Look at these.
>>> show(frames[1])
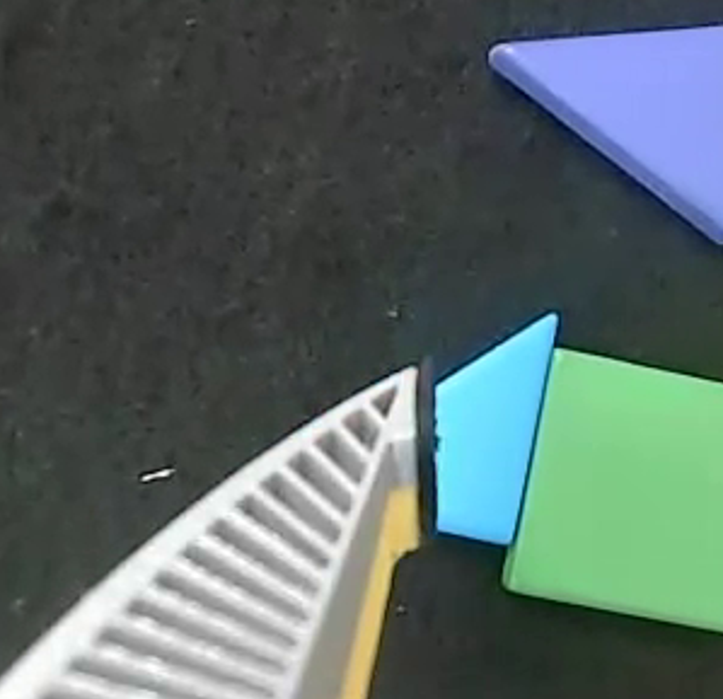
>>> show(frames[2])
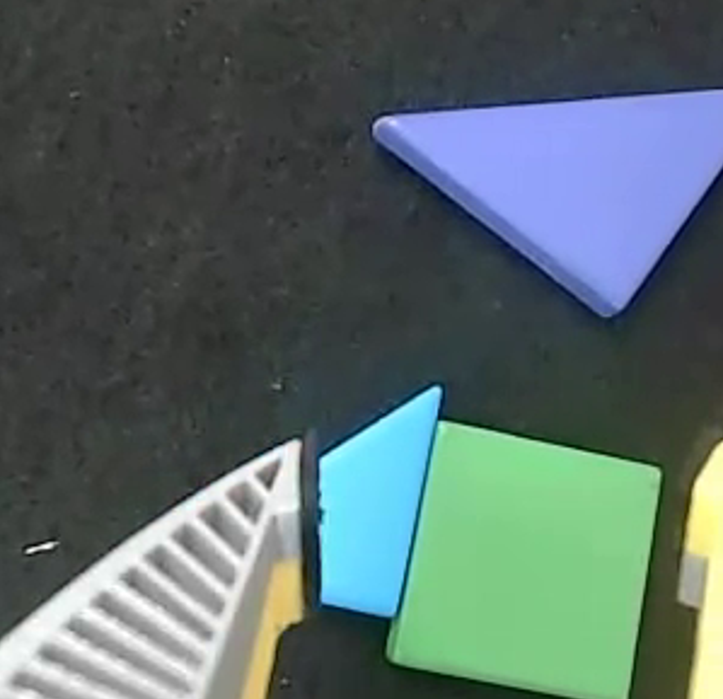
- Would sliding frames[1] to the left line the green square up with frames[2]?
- Yes.
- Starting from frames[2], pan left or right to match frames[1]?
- Left.
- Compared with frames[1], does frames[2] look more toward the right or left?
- Right.
